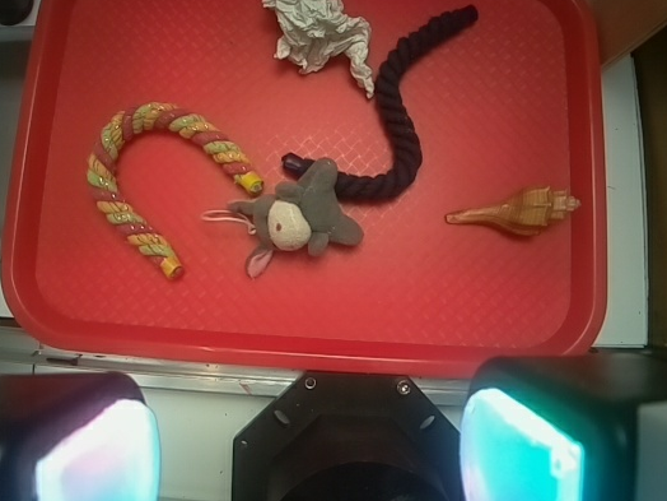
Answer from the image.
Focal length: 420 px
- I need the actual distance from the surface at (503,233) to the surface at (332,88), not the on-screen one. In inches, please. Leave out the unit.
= 6.4
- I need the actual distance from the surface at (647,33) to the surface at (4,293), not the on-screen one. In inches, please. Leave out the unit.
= 18.5
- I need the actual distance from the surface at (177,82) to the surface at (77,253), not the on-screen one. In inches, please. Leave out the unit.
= 5.7
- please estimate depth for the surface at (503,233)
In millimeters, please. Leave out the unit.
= 307
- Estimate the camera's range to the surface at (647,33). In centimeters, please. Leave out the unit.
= 26.9
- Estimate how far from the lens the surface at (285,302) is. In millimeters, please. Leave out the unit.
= 292
